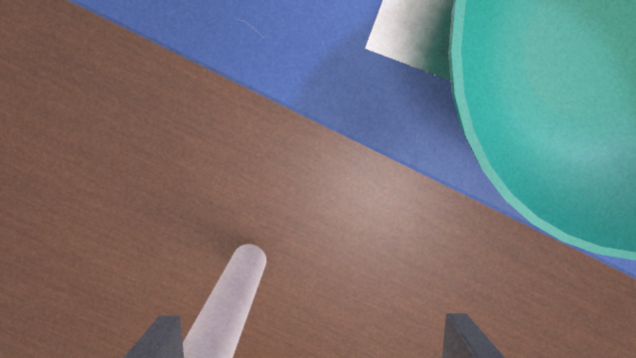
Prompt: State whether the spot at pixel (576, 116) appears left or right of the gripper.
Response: With respect to the fingers, the spot at pixel (576, 116) is located on the right.

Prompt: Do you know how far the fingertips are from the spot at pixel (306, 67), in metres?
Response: Distance from the claw tips to the spot at pixel (306, 67) is estimated at 0.117 metres.

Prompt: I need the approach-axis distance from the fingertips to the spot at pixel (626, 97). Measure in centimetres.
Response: Along the tool axis, the spot at pixel (626, 97) sits beyond the tool tip by 6.7 centimetres.

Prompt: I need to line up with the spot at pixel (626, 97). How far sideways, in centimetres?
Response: Measured left/right from the fingertips, the spot at pixel (626, 97) sits 14.1 centimetres to the right.

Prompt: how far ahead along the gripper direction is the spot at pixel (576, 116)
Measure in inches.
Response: The spot at pixel (576, 116) lies ahead of the gripper tips, along the gripper axis, by 2.7 inches.

